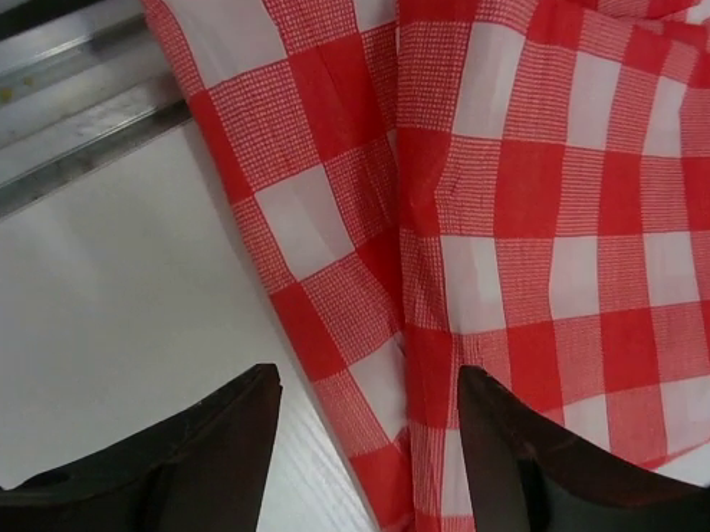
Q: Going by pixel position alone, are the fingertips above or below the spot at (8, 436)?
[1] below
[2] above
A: [2]
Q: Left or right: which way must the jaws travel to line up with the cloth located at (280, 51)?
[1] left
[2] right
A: [1]
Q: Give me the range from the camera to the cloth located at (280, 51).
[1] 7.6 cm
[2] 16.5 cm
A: [2]
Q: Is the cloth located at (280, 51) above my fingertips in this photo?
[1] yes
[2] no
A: [1]
